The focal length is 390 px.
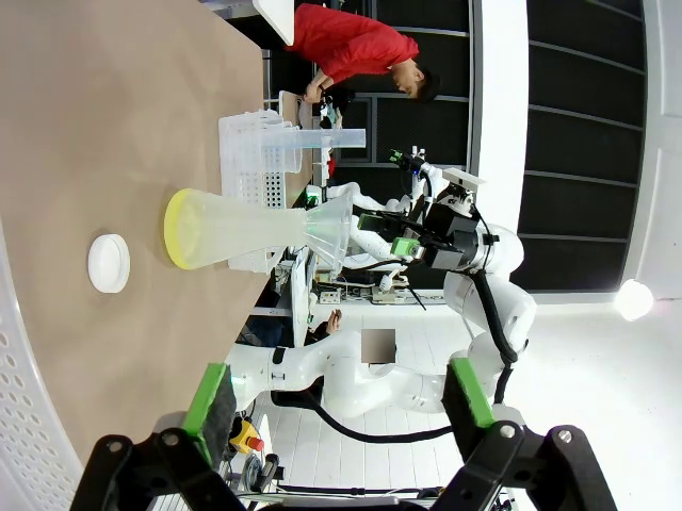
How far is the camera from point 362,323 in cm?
469.2

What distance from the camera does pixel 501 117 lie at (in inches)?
155.57

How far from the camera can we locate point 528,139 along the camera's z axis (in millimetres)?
4115

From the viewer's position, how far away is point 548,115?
3973 millimetres

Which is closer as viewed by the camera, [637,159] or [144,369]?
[144,369]

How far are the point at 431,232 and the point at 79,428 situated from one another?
0.498m

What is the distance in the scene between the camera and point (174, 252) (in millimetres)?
436

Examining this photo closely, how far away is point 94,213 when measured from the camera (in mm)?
289

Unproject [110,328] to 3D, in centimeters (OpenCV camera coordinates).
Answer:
(-21.5, 6.2, 31.4)

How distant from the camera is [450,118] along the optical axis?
4.297m

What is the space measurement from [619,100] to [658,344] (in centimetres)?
322.1

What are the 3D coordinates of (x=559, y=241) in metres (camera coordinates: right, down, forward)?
(2.972, -0.287, 4.604)

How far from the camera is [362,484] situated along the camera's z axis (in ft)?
8.598

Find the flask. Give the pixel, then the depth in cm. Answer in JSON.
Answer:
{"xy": [239, 228], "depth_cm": 43.3}

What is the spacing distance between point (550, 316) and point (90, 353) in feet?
17.293

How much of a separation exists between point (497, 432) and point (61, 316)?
11.88 inches

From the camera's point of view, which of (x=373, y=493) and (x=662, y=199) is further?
(x=662, y=199)

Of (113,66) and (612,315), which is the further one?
(612,315)
